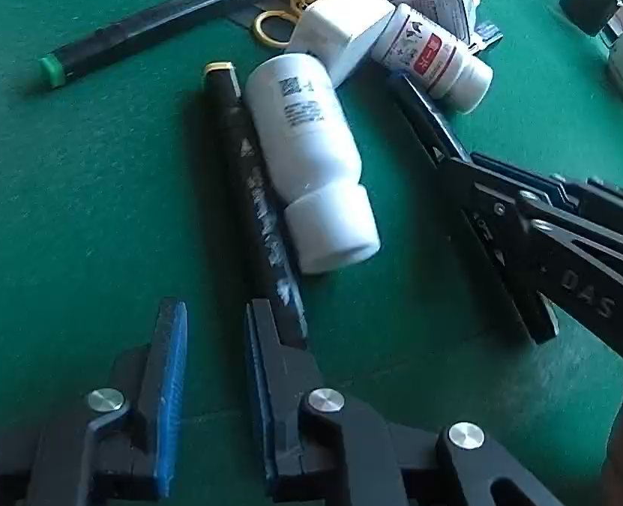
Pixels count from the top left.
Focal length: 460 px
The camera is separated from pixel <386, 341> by 17.4 cm.
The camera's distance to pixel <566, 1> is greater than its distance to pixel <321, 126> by 23.5 cm.
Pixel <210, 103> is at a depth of 18.2 cm.
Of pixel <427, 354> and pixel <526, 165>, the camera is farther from pixel <526, 165>.
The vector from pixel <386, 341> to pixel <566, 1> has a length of 44.7 cm.
